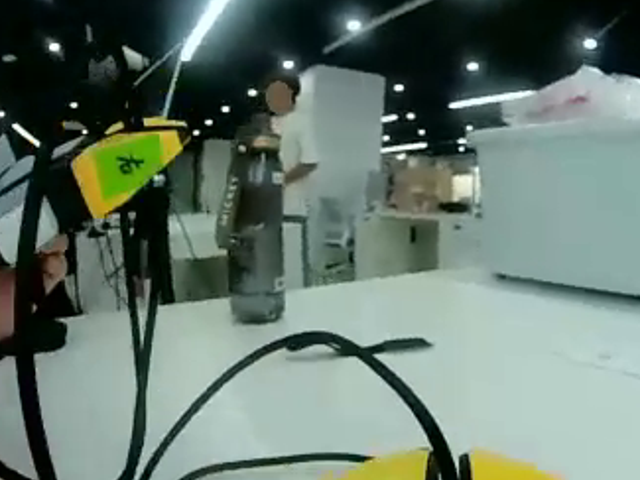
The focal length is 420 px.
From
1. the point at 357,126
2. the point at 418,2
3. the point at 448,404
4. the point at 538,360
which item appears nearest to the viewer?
the point at 448,404

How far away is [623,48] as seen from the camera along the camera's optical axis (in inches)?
130.86

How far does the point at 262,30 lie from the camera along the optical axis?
4370 millimetres

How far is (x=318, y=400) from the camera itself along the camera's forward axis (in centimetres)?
29.9

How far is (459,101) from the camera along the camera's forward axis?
511.8 centimetres

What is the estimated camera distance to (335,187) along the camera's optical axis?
497.0 centimetres

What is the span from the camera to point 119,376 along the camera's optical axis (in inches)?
13.45

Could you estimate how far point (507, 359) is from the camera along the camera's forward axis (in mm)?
345

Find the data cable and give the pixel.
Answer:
(221, 376)

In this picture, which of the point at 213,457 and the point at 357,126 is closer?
the point at 213,457

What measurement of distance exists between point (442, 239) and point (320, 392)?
118.64 inches

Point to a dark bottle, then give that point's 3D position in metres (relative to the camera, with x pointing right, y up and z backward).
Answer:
(258, 235), at (-0.074, 0.006, -0.496)

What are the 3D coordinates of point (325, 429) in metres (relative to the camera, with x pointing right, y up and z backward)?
(-0.003, -0.123, -0.255)

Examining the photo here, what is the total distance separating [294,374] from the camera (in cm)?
35.0

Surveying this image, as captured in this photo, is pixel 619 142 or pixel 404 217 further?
pixel 404 217

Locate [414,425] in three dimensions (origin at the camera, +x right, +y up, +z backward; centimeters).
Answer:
(5.6, -12.3, -25.0)

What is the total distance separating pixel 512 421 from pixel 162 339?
37.7 centimetres

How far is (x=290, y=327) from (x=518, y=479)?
16.58 inches

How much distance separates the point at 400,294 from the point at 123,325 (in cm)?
41.8
